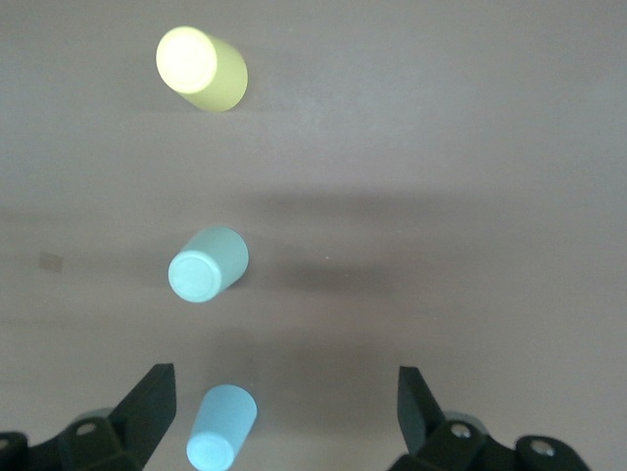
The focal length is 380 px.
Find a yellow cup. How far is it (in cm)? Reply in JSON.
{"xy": [199, 66], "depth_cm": 33.7}
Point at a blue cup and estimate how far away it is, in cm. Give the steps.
Pixel: (212, 262)
Edge pixels: (189, 241), (226, 287)
Size in pixels = √((226 - 189)² + (287 - 241)²) = 59 px
Real size ≈ 6.2 cm
Distance from the camera = focal length × real size / size in pixels = 380 × 6.2 / 59 = 39.9 cm
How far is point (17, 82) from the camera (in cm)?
43.3
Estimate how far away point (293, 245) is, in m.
0.46
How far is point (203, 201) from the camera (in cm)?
45.4
